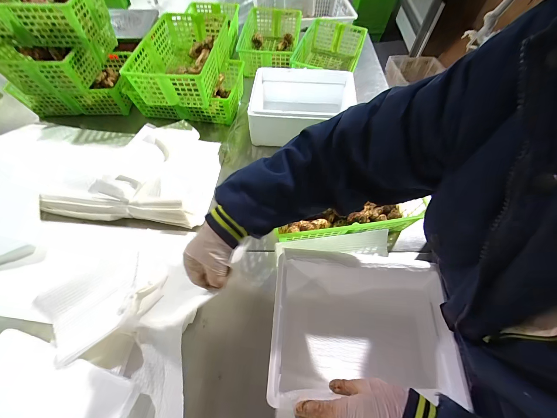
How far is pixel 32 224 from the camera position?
1.765ft

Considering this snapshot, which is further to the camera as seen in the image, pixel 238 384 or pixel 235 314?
pixel 235 314

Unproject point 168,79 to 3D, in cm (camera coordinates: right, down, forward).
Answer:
(-26.5, -31.2, 58.6)

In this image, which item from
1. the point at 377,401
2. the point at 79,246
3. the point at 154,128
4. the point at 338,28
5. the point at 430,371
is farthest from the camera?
the point at 338,28

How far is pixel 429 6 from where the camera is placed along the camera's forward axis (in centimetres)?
160.7

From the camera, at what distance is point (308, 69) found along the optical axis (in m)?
0.714

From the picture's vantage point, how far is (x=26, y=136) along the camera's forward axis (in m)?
0.666

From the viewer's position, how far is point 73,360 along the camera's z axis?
42.4cm

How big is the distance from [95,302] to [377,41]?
244.9cm

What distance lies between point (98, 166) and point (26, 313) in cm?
32.8

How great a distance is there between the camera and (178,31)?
2.439 ft

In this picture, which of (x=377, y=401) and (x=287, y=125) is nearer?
(x=377, y=401)

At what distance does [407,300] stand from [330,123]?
14.87 inches

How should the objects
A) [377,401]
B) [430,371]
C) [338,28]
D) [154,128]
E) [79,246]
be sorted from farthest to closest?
[338,28] > [154,128] > [79,246] > [430,371] > [377,401]

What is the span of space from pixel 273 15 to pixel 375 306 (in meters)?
0.976

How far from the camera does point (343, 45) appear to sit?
3.006 feet

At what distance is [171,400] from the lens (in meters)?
0.403

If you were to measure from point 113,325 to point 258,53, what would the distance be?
817 millimetres

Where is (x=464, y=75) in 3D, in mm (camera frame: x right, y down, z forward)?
(150, -108, 195)

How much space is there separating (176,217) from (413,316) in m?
0.534

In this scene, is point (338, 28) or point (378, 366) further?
point (338, 28)

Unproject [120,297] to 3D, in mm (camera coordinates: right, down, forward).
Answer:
(-304, 171, 467)

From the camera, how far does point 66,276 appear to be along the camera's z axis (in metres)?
0.491
